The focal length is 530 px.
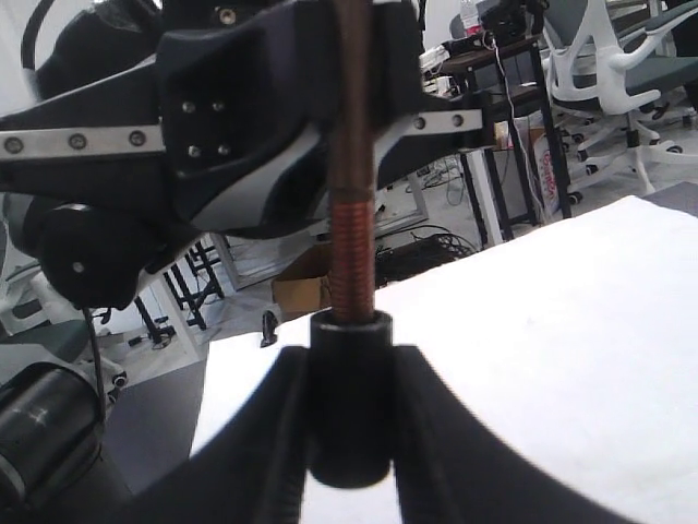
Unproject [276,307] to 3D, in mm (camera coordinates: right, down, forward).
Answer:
(-340, 325, 2468)

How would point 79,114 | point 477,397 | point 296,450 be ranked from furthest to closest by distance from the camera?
point 477,397 > point 79,114 > point 296,450

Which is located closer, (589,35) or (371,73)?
(371,73)

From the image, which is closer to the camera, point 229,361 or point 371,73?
point 371,73

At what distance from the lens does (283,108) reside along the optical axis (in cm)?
10.0

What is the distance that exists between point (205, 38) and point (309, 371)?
0.079 metres

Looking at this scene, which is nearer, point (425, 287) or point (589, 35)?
point (425, 287)

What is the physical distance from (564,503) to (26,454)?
401mm

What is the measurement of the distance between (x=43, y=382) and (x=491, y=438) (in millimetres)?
403

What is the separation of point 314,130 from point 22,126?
112 millimetres

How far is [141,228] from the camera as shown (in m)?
0.224

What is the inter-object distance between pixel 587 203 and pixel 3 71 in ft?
11.536

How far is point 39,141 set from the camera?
0.147 metres

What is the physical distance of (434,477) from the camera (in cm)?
7.4

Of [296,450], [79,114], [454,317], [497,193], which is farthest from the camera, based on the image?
[497,193]

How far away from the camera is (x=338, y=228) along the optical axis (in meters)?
0.103

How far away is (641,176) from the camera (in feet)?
7.554

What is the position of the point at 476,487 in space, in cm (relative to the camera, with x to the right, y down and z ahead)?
(1.6, 3.1, 6.7)

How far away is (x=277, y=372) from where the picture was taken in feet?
0.329

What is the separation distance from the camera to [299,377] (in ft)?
0.329

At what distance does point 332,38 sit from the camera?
93mm

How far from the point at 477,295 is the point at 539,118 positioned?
187.8 cm

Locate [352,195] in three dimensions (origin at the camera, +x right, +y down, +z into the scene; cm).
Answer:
(0.1, -0.8, 10.0)
